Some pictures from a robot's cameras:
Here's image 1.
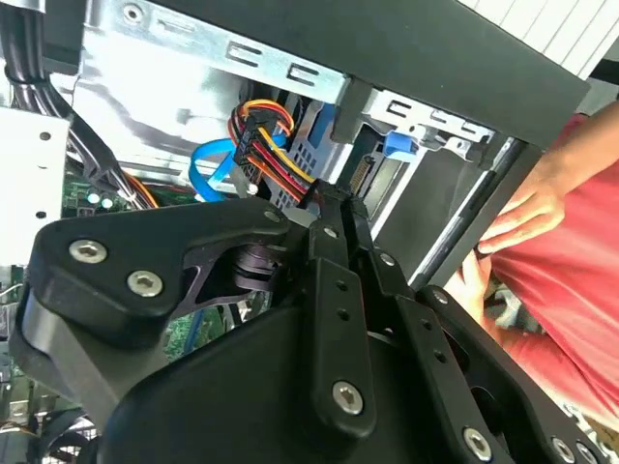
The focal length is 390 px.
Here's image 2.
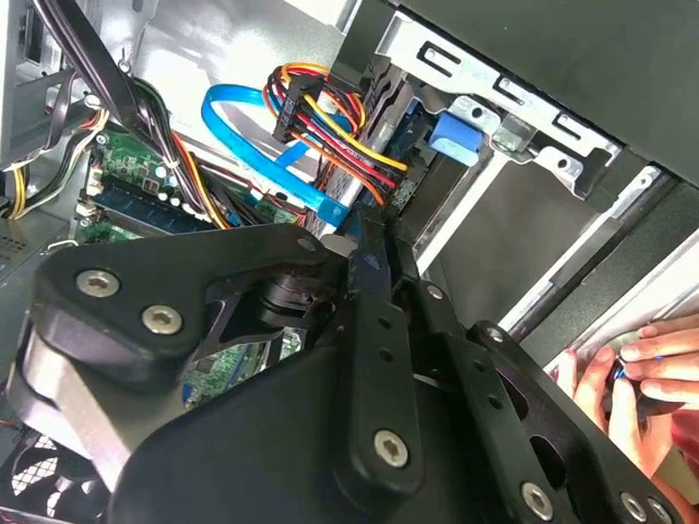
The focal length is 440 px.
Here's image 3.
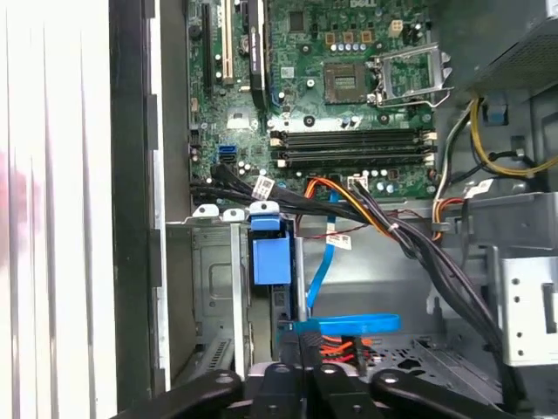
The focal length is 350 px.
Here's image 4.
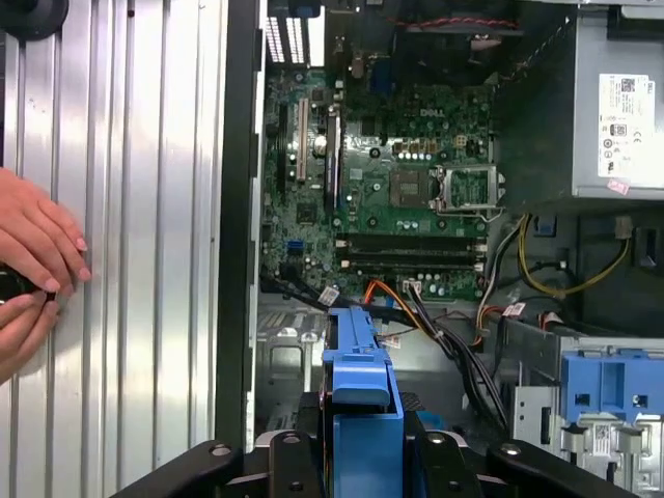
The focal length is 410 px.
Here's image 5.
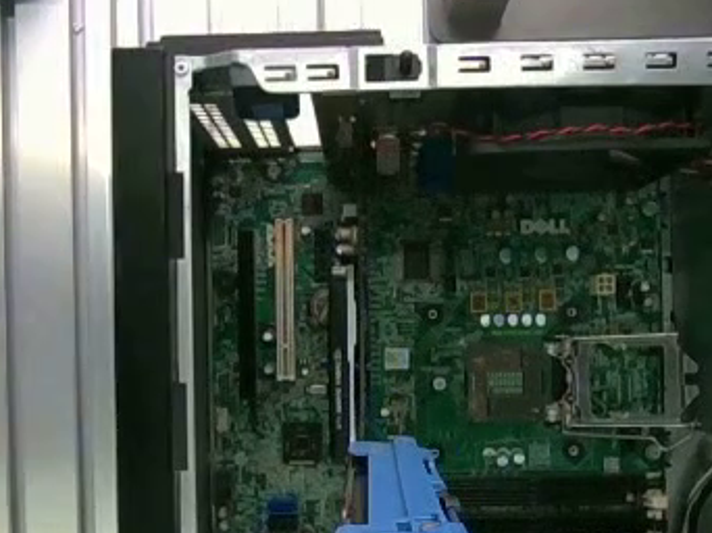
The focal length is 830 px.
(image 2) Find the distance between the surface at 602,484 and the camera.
8.0 cm.
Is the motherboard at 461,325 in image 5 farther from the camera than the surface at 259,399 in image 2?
Yep.
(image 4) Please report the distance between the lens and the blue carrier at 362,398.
12.6 cm.
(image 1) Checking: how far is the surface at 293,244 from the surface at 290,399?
5.6 cm.
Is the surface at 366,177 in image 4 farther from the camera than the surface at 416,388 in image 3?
Yep.
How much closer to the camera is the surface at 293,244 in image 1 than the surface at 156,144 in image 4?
34.6 cm.
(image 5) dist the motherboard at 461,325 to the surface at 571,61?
18.2 cm.
